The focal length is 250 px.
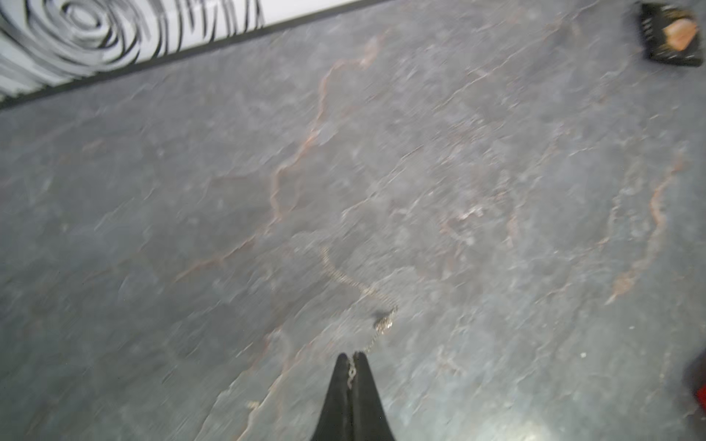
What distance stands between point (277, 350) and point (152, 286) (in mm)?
93

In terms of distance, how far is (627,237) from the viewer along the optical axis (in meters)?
0.202

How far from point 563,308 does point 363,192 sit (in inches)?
6.63

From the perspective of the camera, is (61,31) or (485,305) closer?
(485,305)

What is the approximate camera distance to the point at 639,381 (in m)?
0.172

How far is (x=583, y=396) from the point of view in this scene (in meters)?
0.167

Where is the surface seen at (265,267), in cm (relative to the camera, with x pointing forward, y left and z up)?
(17.4, 6.0, -2.9)

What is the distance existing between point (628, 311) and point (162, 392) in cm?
32.7

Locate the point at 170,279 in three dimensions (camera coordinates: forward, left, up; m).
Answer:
(0.167, 0.122, -0.036)

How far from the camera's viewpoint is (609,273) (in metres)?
0.192

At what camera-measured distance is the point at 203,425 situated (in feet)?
0.482

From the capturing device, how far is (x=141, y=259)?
0.555 ft

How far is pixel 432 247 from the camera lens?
187mm

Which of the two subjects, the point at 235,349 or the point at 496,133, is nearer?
the point at 235,349

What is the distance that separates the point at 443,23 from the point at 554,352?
0.950 feet

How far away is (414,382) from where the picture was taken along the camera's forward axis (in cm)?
16.1

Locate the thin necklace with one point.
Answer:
(382,324)

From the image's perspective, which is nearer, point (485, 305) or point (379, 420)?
point (379, 420)
